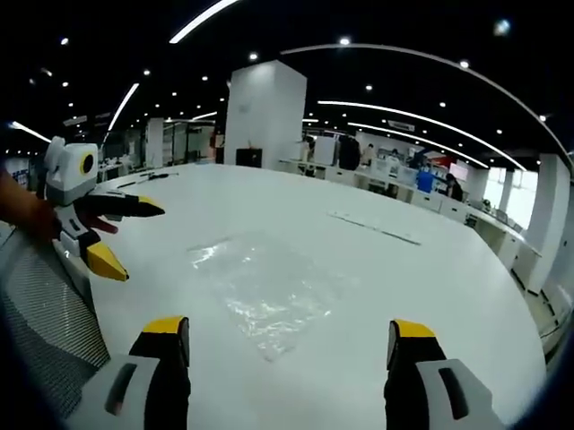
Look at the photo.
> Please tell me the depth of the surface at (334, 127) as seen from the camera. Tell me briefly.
Depth: 5137mm.
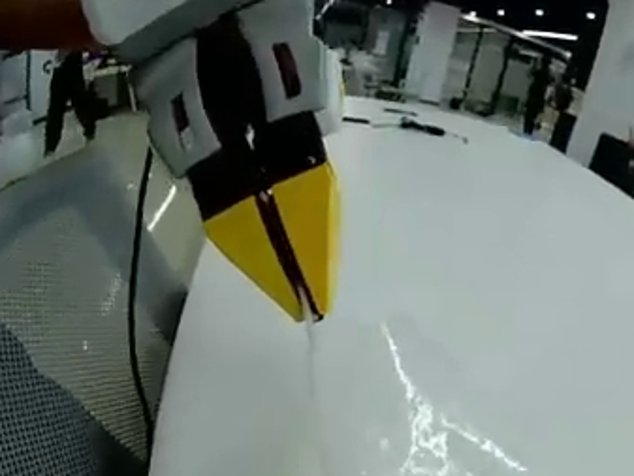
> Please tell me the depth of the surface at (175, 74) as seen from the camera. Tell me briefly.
Depth: 148mm.
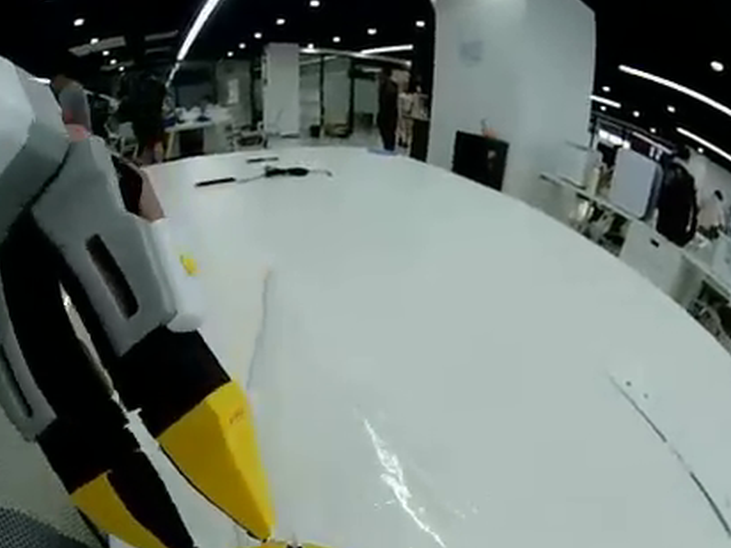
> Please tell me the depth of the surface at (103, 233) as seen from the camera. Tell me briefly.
Depth: 85mm.
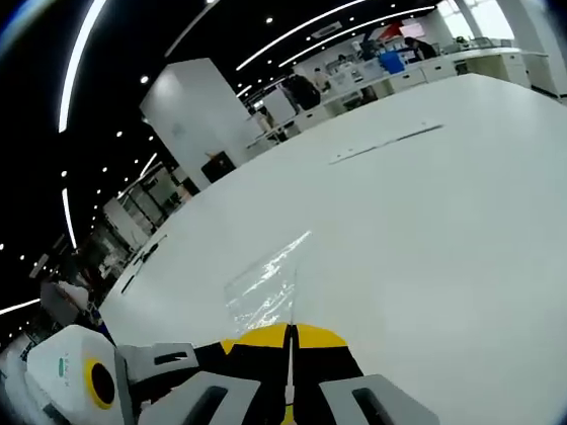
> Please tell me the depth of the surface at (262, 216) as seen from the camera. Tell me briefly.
Depth: 483mm.
